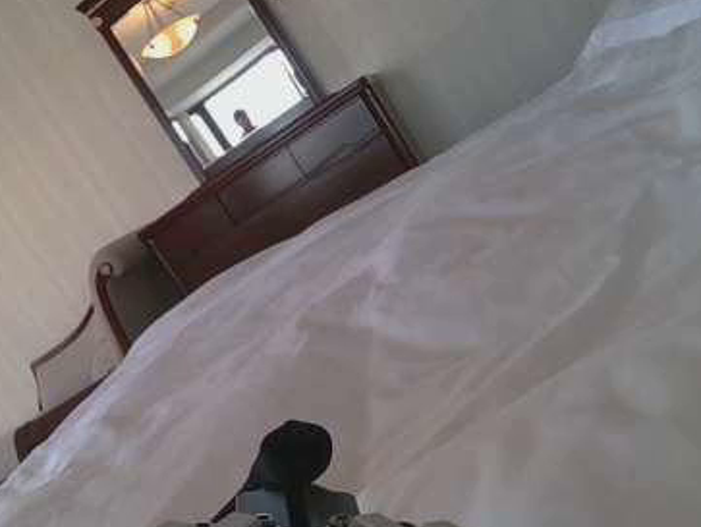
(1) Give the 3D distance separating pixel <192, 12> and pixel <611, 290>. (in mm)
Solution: Pixel <192, 12> and pixel <611, 290> sit about 3312 mm from each other.
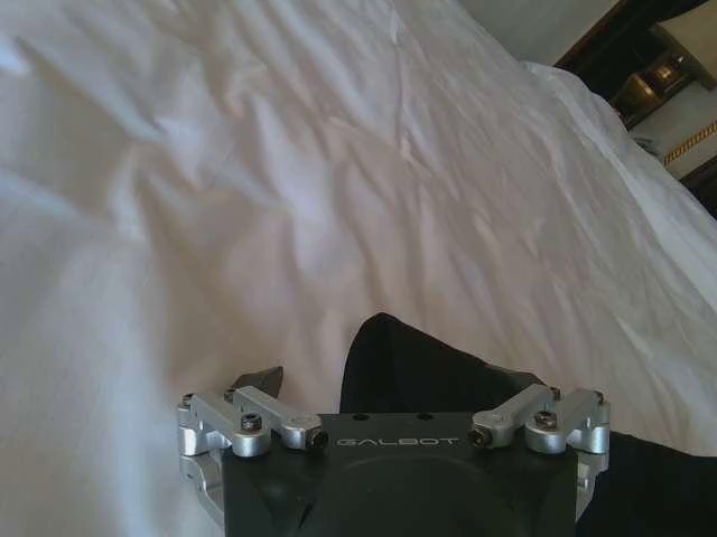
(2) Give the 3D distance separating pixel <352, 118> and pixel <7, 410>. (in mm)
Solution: Pixel <352, 118> and pixel <7, 410> sit about 342 mm from each other.
